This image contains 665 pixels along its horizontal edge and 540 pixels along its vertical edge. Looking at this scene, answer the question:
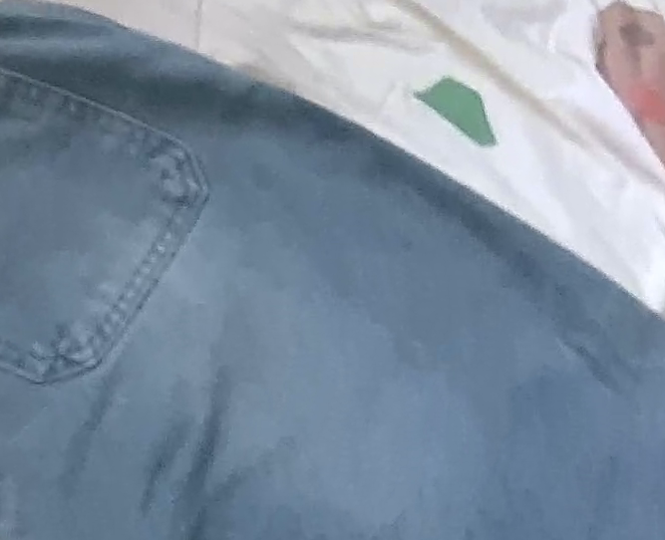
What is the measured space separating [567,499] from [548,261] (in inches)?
4.64

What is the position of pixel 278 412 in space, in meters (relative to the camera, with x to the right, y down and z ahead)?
(-0.023, 0.060, 0.309)

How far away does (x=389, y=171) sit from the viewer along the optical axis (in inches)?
14.44

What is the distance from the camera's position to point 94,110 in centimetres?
34.0

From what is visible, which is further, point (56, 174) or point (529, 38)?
point (529, 38)

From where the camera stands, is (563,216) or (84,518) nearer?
(84,518)

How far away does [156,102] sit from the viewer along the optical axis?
34.8 centimetres

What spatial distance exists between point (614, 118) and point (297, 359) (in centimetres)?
26.9

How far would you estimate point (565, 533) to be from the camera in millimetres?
300

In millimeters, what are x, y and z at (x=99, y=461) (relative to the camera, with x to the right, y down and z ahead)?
(-96, 79, 289)

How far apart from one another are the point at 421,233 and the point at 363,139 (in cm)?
5.4

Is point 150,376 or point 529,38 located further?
point 529,38

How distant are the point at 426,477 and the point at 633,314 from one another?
0.15 meters

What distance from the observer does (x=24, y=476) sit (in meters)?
0.28

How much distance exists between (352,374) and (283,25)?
221mm

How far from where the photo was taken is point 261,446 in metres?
0.30

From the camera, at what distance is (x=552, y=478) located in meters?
0.31

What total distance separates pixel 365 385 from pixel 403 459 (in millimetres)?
36

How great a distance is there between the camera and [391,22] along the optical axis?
1.455 feet

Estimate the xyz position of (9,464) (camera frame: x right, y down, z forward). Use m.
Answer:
(-0.135, 0.079, 0.282)

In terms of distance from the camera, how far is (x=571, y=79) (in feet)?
1.48
